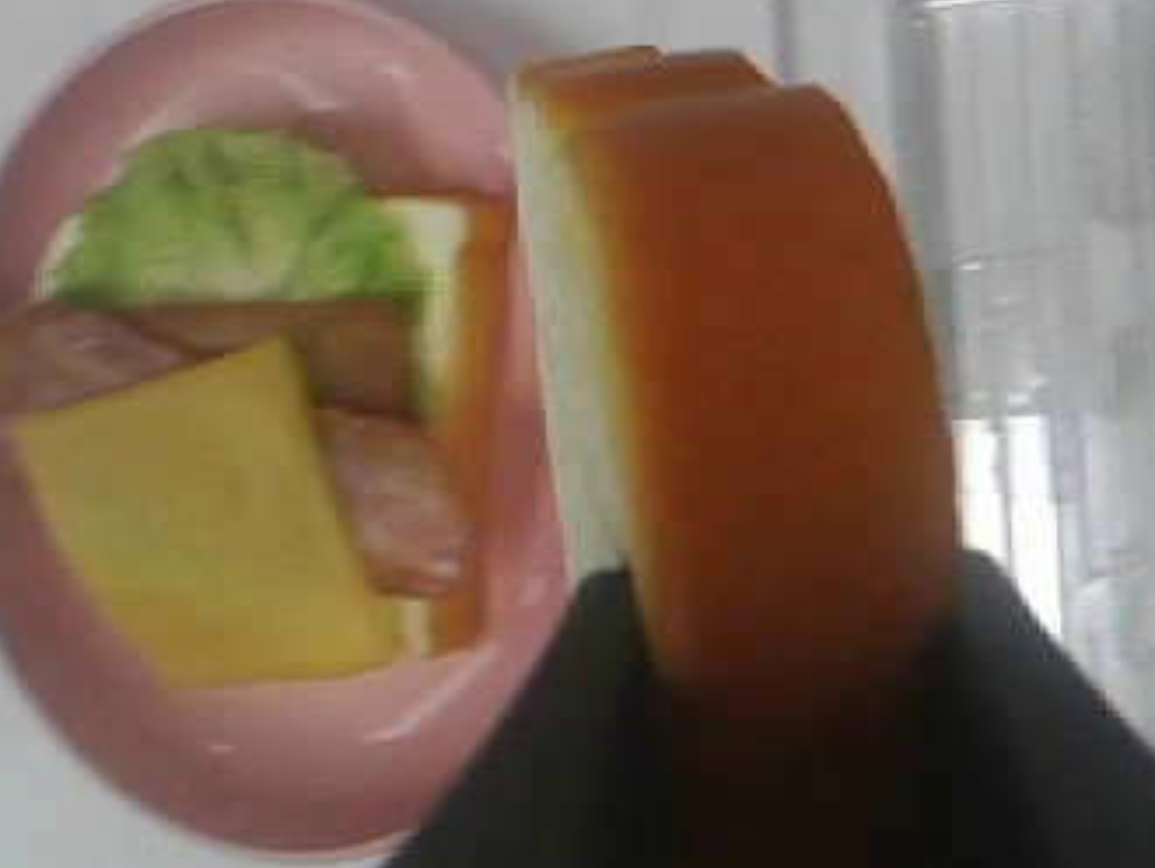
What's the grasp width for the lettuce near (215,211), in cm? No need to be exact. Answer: Approximately 4 cm
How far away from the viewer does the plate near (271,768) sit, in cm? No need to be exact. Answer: Approximately 44 cm
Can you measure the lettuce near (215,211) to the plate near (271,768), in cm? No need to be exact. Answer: Approximately 14 cm
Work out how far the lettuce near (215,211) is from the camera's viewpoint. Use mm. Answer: Approximately 428 mm
